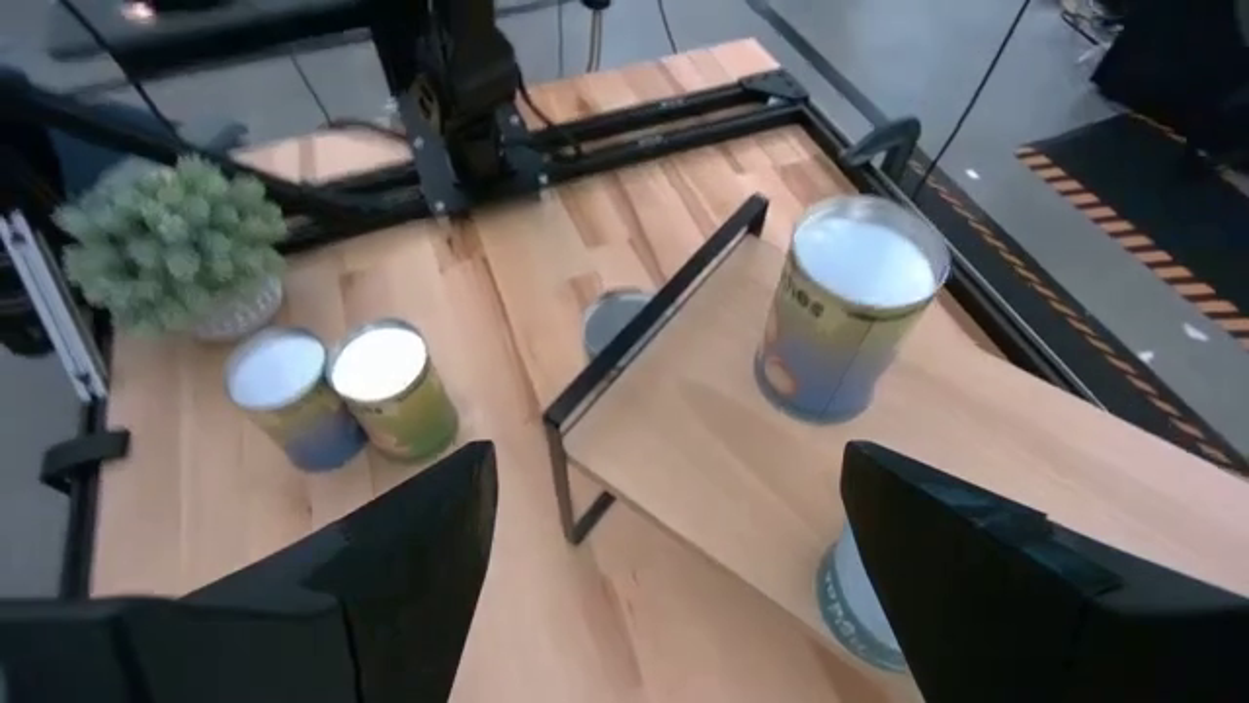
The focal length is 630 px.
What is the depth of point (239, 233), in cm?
49.4
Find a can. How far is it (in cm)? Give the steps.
Position in the image: (276, 364)
Edges: (245, 339), (355, 453)
Size in pixels = sqrt((355 - 245)^2 + (453 - 339)^2) = 158 px
Actual size ≈ 11.2 cm
Distance = focal length * actual size / size in pixels = 630 * 11.2 / 158 = 44.7 cm
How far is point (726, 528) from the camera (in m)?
0.305
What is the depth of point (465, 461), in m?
0.094
